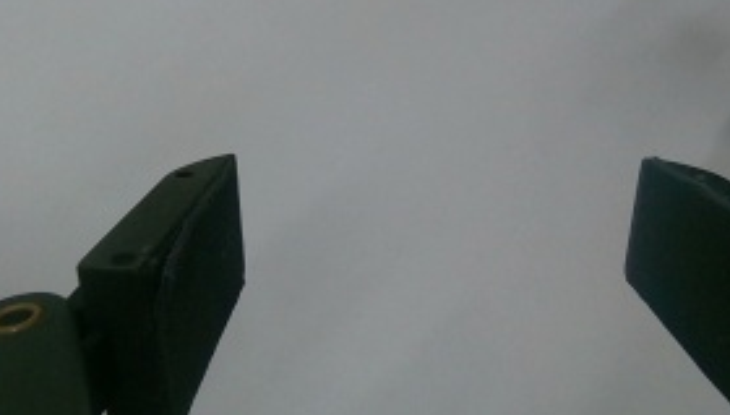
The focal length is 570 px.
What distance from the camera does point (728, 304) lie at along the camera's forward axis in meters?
0.08

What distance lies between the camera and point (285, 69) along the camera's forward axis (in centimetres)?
28.8

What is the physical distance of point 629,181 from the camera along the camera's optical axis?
27.8cm

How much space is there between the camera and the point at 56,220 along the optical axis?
0.762ft

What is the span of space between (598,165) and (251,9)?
0.661 feet

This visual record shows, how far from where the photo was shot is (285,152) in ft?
0.86

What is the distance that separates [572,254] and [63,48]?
26.2 centimetres

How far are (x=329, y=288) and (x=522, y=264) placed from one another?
3.34 inches

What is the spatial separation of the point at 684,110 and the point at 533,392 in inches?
7.53

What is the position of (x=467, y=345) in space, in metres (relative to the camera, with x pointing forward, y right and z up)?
(0.225, 0.041, -0.054)

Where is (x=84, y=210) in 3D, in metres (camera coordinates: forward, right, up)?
(0.236, -0.116, -0.001)

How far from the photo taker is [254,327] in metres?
0.22

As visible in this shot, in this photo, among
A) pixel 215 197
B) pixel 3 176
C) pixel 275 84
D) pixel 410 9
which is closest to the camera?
pixel 215 197

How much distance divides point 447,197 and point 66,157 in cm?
16.9

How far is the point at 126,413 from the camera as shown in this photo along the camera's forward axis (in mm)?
74

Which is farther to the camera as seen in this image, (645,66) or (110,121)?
(645,66)

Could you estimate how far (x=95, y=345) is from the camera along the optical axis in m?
0.07

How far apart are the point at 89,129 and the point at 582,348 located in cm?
23.3

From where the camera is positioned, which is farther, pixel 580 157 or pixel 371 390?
pixel 580 157

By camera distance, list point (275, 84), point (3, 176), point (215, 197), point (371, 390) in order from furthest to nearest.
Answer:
1. point (275, 84)
2. point (3, 176)
3. point (371, 390)
4. point (215, 197)

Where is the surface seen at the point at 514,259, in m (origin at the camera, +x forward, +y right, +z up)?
(0.247, 0.066, -0.023)

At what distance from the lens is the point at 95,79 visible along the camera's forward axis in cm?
27.0

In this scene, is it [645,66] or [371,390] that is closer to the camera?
[371,390]
